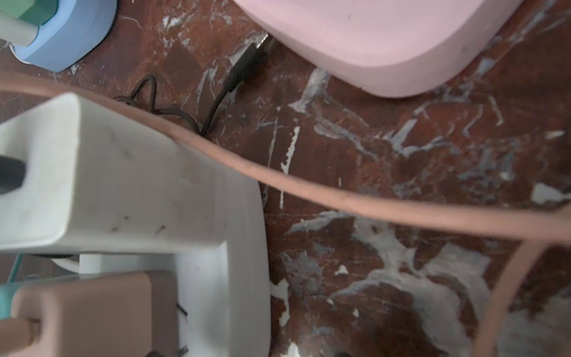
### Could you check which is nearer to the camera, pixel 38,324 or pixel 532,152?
Pixel 38,324

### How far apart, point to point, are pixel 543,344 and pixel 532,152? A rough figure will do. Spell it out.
Five centimetres

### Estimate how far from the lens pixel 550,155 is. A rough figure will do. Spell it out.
Ten centimetres

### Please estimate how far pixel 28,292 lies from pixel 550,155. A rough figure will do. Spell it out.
Fifteen centimetres

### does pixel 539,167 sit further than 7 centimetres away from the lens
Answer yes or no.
Yes

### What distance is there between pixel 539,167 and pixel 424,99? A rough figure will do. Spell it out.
Four centimetres

